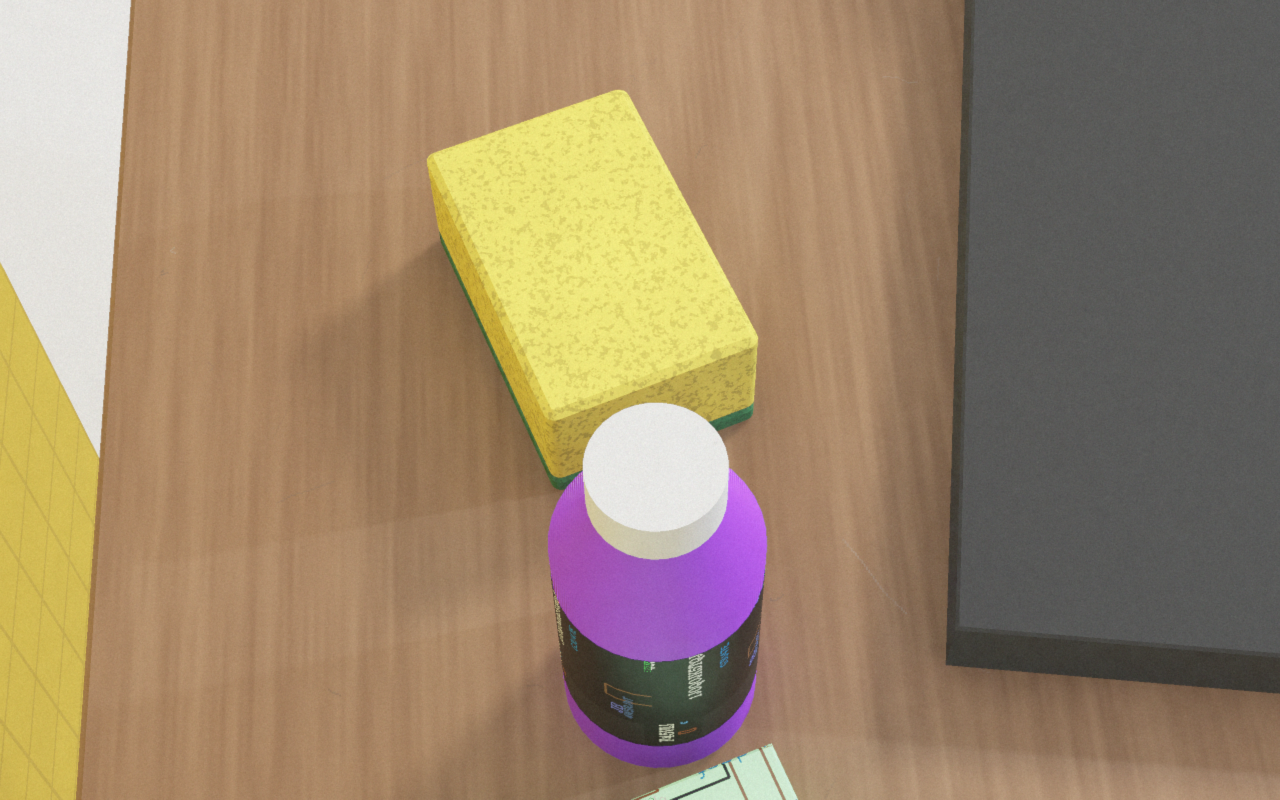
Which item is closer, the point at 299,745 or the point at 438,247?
the point at 299,745

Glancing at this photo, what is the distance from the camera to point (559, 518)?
45.6 cm

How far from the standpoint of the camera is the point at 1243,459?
52.7 cm

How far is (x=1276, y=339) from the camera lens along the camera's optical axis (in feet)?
1.787

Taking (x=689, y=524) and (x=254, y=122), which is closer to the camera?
(x=689, y=524)

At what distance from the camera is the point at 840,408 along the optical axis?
564 millimetres

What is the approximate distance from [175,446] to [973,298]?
21.7 centimetres

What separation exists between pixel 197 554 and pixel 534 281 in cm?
11.4

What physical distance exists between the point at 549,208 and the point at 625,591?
0.143 meters

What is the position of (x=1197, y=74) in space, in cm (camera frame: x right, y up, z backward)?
(15.7, 9.2, -58.9)

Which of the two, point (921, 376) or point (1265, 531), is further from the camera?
point (921, 376)

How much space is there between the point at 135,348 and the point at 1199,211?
294mm

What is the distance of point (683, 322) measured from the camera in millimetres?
531

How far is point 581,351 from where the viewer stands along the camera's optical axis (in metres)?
0.527

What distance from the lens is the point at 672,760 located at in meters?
0.510

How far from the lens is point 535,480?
555 millimetres

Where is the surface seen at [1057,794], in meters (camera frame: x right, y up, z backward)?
(0.102, -0.096, -0.509)
